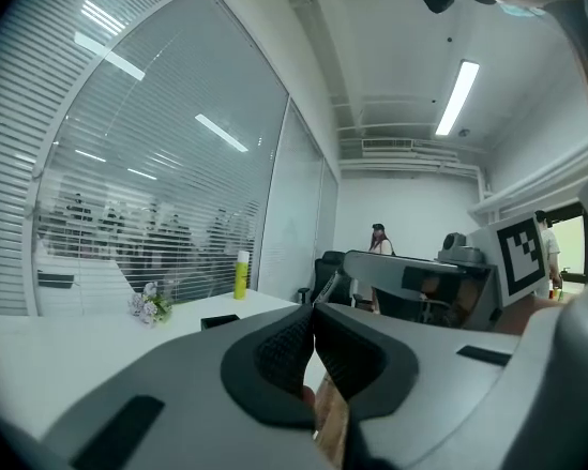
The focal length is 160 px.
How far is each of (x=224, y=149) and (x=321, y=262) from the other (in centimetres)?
163.1

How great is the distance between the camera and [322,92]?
1784 millimetres

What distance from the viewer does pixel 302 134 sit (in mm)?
1452

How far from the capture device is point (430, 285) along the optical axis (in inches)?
4.07

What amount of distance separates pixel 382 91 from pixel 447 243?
2.811 meters

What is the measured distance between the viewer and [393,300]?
0.144m

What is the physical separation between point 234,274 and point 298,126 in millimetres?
1386

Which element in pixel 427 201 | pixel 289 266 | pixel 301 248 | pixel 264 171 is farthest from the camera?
pixel 427 201

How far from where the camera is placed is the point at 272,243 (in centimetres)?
117.1

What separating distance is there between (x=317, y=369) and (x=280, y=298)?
3.301 ft

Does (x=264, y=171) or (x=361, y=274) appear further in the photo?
(x=264, y=171)

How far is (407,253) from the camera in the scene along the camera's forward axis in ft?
8.402

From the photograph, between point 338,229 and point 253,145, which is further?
point 338,229

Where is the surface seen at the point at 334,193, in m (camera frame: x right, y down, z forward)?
(0.740, -0.767, 2.832)

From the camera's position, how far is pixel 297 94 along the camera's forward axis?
3.970 feet

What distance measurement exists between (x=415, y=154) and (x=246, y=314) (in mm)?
3254

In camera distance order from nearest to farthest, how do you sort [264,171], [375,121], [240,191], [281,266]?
[240,191], [264,171], [281,266], [375,121]

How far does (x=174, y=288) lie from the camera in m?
0.565

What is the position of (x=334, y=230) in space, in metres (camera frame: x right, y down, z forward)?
(0.780, -0.080, 3.032)

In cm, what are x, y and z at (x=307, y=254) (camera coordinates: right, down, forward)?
(15.7, 22.2, 183.2)

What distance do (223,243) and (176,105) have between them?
2.126 feet

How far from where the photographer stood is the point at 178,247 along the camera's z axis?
0.581 meters

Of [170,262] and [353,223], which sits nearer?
[170,262]
